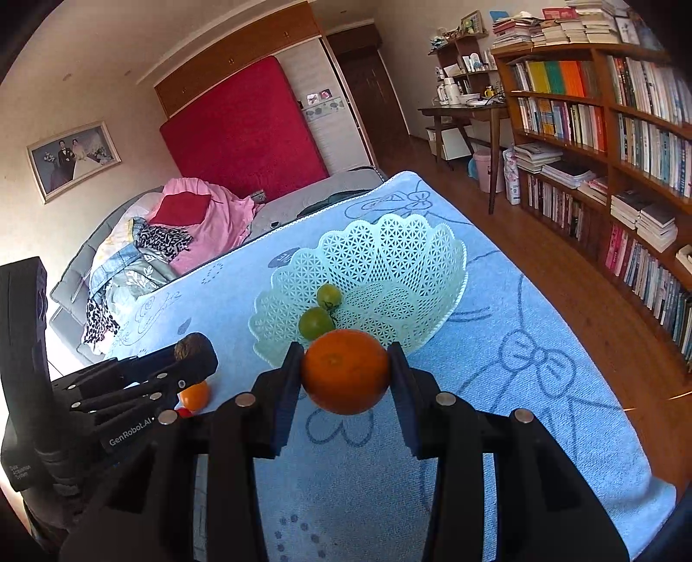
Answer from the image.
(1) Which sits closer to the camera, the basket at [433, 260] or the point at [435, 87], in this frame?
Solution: the basket at [433, 260]
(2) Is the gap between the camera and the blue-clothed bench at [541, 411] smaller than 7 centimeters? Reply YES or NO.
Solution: NO
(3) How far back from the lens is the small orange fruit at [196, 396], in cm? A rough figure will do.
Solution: 25 centimeters
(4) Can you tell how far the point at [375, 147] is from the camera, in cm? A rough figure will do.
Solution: 429 centimeters
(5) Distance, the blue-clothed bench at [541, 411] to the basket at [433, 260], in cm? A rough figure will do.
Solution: 18 centimeters
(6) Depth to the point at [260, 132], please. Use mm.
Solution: 2619 millimeters
